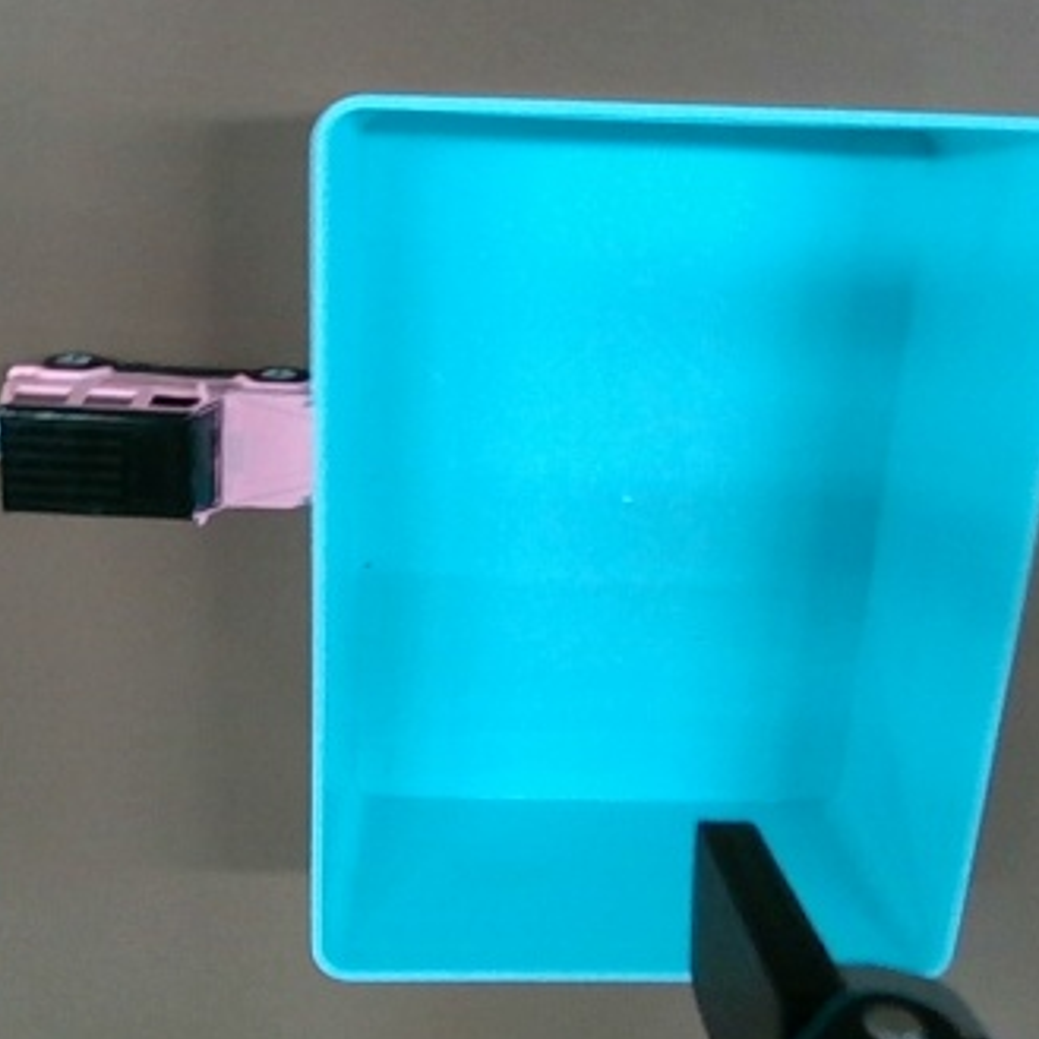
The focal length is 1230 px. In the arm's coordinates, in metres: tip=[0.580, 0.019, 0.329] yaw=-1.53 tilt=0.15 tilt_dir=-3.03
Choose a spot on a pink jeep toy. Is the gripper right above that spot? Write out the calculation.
Pink jeep toy: at (93, 434)
Where the gripper would land: (382, 330)
Offset right in the image ≈ -0.104 m
Offset up in the image ≈ -0.026 m
Image right, in the arm's axes = (cos(yaw), sin(yaw)) = (cos(-1.53), sin(-1.53)) = (0.041, -0.999)
Image up, in the arm's axes = (-sin(yaw), cos(yaw)) = (0.999, 0.041)
Move = offset right × image right + offset up × image up = -0.104 × (0.041, -0.999) + (-0.026) × (0.999, 0.041) = (-0.030, 0.103) m
New position = tip + move = (0.580, 0.019) + (-0.030, 0.103) = (0.550, 0.122) m
Distance to move = √((-0.030)² + 0.103²) = 0.107 m
Lined up (within 0.02 m)? 0.107 ≥ 0.02, so no
